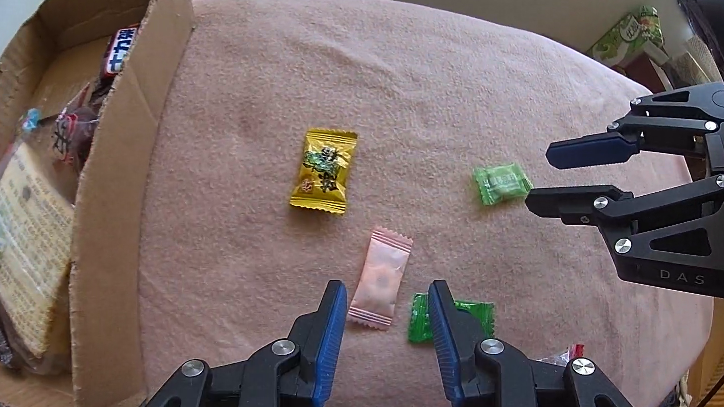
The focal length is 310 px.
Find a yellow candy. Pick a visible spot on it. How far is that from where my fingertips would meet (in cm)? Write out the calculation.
Where the fingertips would meet: pixel (386, 293), depth: about 13.1 cm
Yellow candy: pixel (324, 172), depth: about 14.9 cm
Ahead = object depth - fingertip depth = 14.9 - 13.1 = 1.8 cm
Right of the fingertips: about -3.1 cm
Down from the fingertips: about -5.5 cm
Straight-line distance = sqrt(ahead^2 + right^2 + down^2) = sqrt(1.8^2 + (-3.1)^2 + (-5.5)^2) = 6.6 cm
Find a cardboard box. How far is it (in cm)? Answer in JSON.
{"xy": [128, 158], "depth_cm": 10.3}
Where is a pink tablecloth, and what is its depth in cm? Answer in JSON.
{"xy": [443, 78], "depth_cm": 20.1}
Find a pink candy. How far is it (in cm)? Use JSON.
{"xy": [380, 283], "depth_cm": 14.8}
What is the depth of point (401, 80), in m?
0.190
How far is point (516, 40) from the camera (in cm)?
24.6
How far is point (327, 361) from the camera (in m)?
0.081
